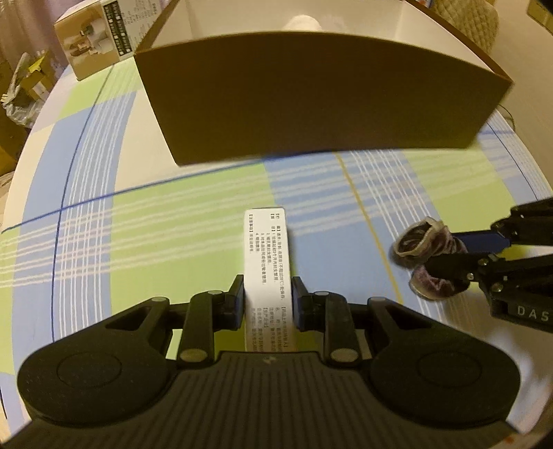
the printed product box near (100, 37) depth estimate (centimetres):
26.9
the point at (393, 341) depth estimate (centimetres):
6.2
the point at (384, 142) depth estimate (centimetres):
23.0
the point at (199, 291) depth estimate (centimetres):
17.7
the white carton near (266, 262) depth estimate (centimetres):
14.2
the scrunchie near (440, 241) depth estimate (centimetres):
15.2
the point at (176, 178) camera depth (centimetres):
22.2
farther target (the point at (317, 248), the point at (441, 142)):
point at (441, 142)
